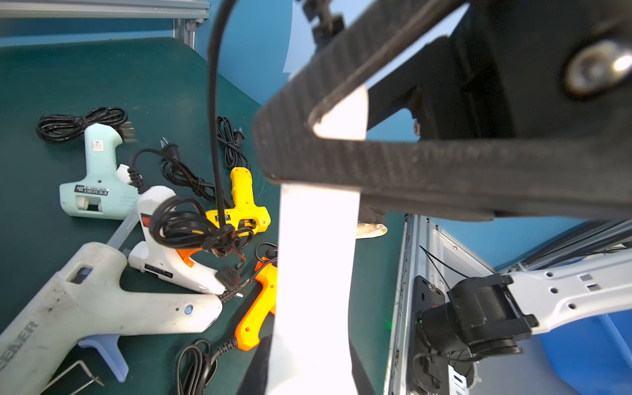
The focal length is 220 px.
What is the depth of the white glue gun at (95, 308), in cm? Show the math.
Actual size ≈ 9.5 cm
Opposite edges: (74, 255), (116, 362)
Apparent size = √((116 - 74)² + (362 - 255)²) = 115 px
Depth = focal length · actual size / apparent size = 220 · 9.5 / 115 = 18.2 cm
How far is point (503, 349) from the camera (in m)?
0.259
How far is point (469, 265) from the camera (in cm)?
53.6
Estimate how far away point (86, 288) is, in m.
0.183
